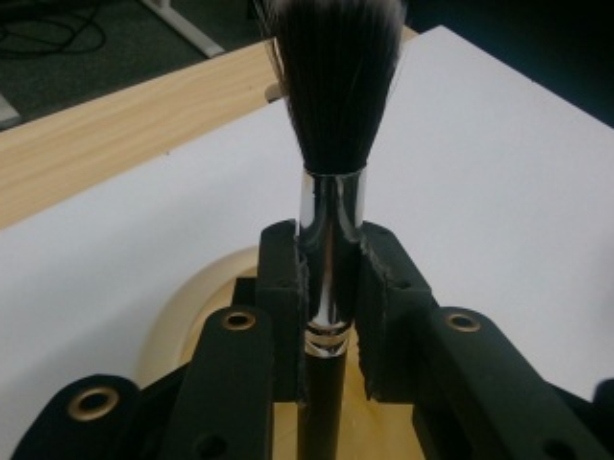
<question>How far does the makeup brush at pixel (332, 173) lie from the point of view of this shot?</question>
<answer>The distance from the camera to the makeup brush at pixel (332, 173) is 84 millimetres.</answer>
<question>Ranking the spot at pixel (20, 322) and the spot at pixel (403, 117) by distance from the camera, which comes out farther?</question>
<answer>Measured from the camera, the farther of the spot at pixel (20, 322) and the spot at pixel (403, 117) is the spot at pixel (403, 117).</answer>
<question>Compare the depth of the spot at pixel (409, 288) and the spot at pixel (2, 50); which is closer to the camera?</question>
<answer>Between the spot at pixel (409, 288) and the spot at pixel (2, 50), the one closer to the camera is the spot at pixel (409, 288).</answer>
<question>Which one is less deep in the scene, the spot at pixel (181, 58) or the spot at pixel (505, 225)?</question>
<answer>Between the spot at pixel (181, 58) and the spot at pixel (505, 225), the lens is nearest to the spot at pixel (505, 225).</answer>
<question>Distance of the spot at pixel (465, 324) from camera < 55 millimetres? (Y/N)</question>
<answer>N</answer>
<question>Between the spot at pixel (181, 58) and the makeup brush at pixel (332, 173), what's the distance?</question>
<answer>The spot at pixel (181, 58) and the makeup brush at pixel (332, 173) are 1587 millimetres apart.</answer>
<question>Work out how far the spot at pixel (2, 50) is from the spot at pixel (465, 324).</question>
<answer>The direct distance between the spot at pixel (2, 50) and the spot at pixel (465, 324) works out to 1681 millimetres.</answer>
